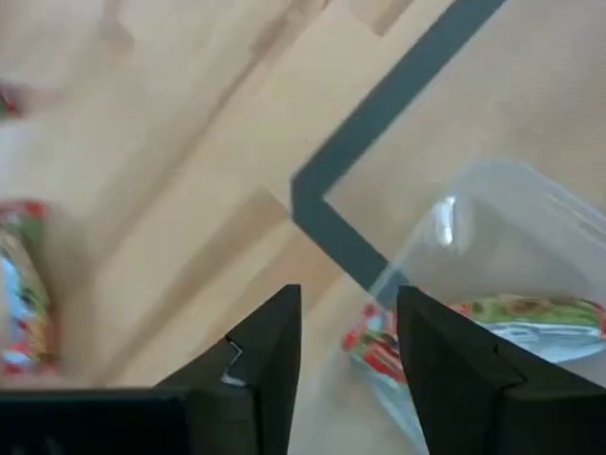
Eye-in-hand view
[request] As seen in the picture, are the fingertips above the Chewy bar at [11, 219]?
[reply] no
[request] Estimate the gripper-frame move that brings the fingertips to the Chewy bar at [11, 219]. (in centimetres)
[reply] left by 22.6; down by 3.6; forward by 17.9
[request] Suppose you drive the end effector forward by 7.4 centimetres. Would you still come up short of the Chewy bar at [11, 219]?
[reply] yes
